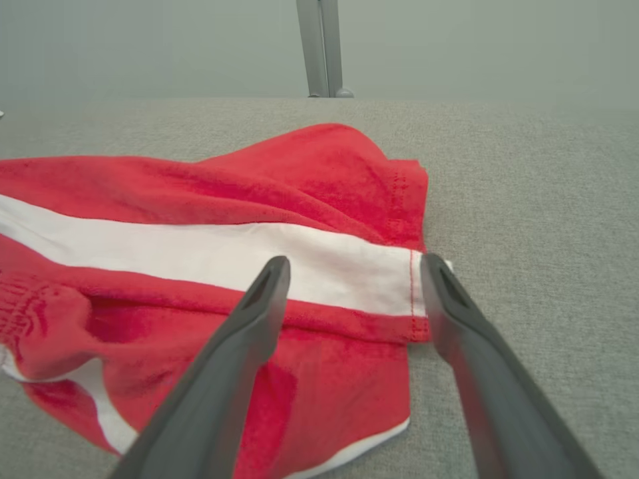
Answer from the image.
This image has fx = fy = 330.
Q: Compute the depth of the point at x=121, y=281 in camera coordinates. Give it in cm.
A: 16.2
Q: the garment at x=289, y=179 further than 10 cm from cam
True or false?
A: true
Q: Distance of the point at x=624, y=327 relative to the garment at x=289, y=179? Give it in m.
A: 0.193
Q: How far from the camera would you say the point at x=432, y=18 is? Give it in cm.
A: 54.9
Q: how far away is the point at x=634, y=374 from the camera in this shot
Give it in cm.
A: 13.8
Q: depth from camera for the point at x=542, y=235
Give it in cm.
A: 19.5
